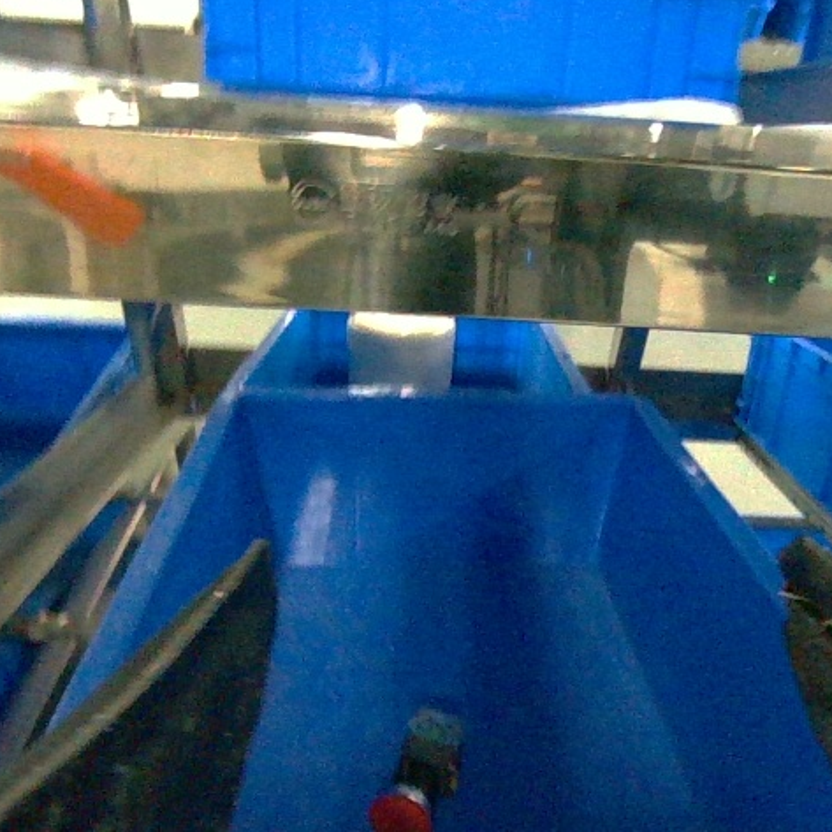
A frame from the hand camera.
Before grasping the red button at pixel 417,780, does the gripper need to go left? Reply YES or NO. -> YES.
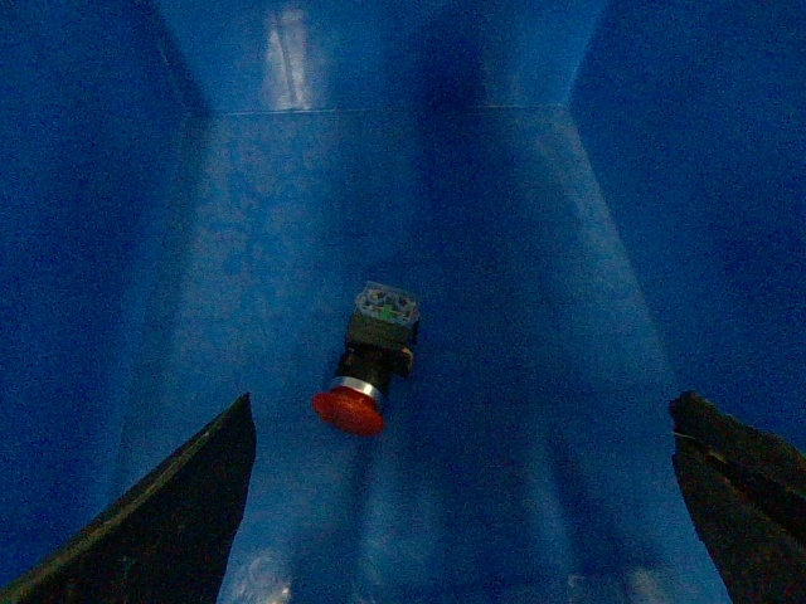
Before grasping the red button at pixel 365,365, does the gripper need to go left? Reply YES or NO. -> YES.
